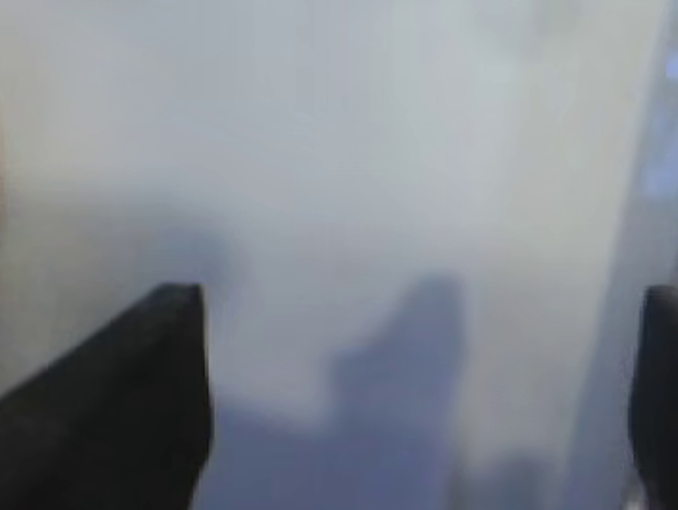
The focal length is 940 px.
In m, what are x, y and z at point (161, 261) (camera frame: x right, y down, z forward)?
(-0.037, 0.001, 0.206)

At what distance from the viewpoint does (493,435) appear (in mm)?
203

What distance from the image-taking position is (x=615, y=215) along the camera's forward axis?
19.0cm

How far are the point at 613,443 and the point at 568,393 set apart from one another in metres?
0.014

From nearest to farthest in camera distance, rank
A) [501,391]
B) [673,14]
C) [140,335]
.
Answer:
1. [140,335]
2. [673,14]
3. [501,391]

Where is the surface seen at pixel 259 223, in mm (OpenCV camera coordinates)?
(-17, -7, 202)

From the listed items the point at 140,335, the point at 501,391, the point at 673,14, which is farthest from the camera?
the point at 501,391

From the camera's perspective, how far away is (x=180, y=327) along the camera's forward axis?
4.37 inches

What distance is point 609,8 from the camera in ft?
0.599

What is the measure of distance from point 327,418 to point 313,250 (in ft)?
0.120

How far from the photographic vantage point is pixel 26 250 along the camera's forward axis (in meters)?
0.209

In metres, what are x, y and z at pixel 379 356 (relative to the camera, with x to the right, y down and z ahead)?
(0.009, 0.021, 0.203)

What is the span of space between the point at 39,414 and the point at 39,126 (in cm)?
12.8

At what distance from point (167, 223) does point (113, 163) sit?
0.017m

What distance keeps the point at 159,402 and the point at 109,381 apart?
0.013 m

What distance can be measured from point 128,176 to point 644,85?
109 millimetres

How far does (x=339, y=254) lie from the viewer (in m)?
0.200

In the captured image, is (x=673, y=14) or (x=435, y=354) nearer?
(x=673, y=14)

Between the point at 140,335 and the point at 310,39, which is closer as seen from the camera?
the point at 140,335

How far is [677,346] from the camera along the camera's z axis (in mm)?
101

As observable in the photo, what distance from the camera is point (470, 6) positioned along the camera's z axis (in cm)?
18.7

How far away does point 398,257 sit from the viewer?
0.652ft
